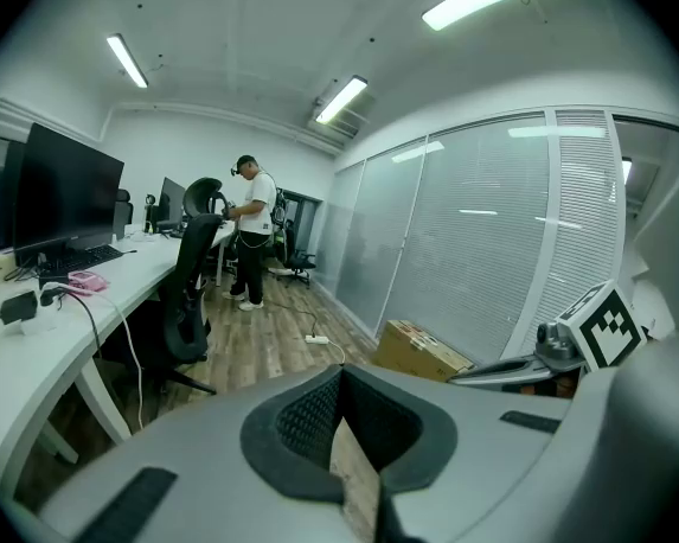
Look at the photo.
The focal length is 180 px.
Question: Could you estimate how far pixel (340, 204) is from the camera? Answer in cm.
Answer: 320.4

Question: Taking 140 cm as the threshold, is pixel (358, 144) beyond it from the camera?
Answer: yep

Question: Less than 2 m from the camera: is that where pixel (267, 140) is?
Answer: nope

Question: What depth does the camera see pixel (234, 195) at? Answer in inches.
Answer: 115.7

